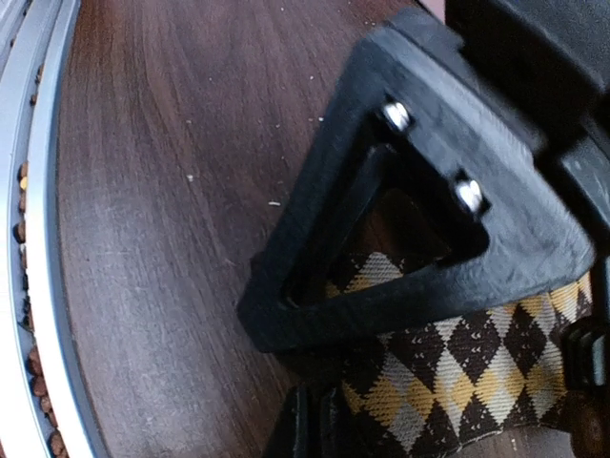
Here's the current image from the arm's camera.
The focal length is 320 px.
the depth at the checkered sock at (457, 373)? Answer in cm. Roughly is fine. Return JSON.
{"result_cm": 11}
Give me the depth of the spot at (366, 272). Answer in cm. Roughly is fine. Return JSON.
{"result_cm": 12}
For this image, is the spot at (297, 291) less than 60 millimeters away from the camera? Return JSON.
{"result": false}
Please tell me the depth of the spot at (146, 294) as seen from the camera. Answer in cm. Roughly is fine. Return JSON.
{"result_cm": 10}
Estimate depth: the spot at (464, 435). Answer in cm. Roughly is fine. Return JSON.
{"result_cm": 10}
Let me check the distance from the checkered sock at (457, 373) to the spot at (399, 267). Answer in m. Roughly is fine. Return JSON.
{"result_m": 0.05}
